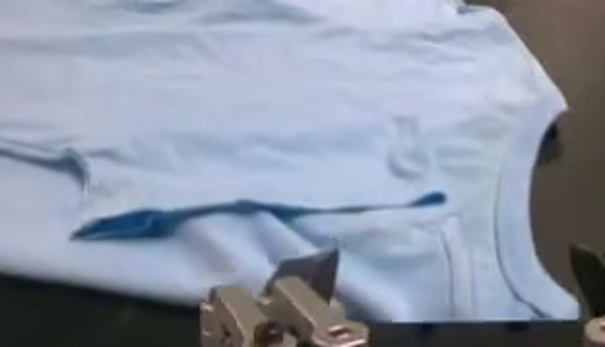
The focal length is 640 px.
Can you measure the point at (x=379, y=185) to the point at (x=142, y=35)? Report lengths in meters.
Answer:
0.236
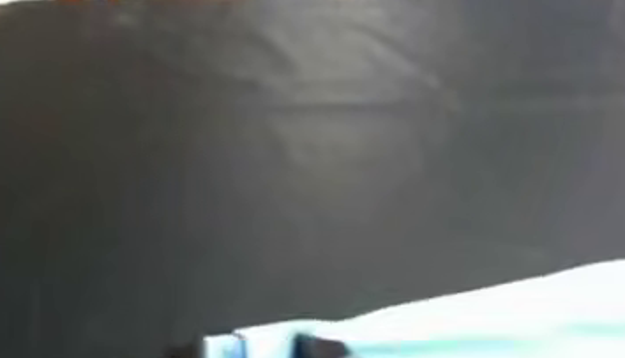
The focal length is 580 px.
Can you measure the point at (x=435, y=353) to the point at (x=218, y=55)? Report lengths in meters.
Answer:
0.278
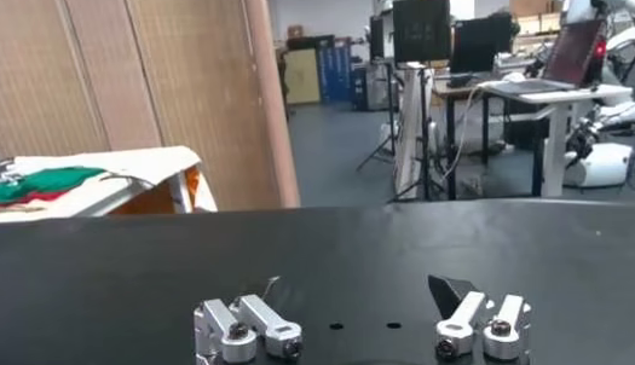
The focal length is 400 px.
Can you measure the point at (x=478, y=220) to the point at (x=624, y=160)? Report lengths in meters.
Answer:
2.516
